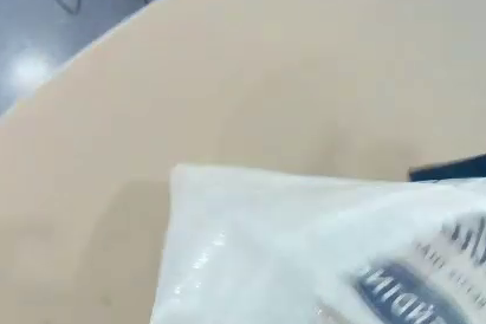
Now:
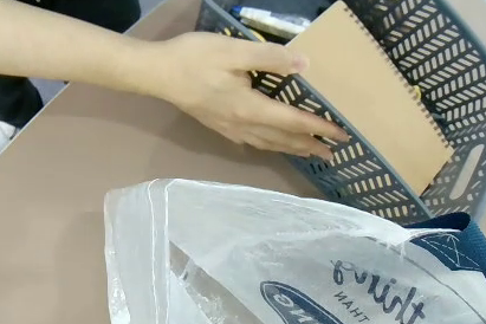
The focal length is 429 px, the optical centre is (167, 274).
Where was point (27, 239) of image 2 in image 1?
[77, 151]
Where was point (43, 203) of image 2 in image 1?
[98, 118]
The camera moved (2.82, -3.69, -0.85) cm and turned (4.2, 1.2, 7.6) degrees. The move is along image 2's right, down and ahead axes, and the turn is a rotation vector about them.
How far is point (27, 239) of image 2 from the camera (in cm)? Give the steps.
In image 1: (77, 151)
Lens distortion: too large to triangulate
Depth by eye ≈ 37.2 cm
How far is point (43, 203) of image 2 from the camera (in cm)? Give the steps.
In image 1: (98, 118)
Lens distortion: too large to triangulate
Depth by eye ≈ 37.3 cm
